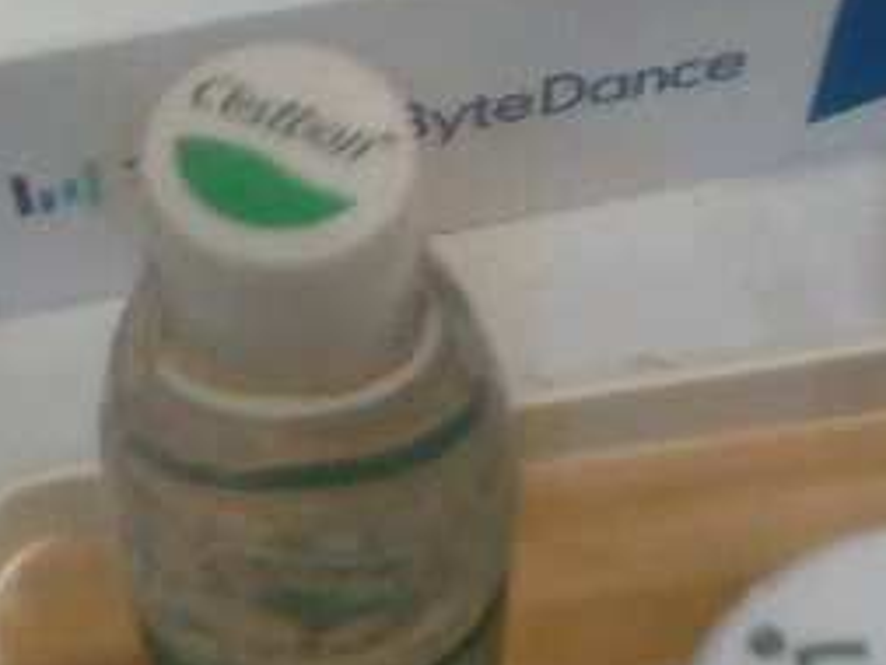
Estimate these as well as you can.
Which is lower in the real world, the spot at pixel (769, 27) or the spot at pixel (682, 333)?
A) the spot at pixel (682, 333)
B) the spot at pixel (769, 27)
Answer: A) the spot at pixel (682, 333)
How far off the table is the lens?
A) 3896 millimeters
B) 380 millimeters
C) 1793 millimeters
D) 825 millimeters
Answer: B) 380 millimeters
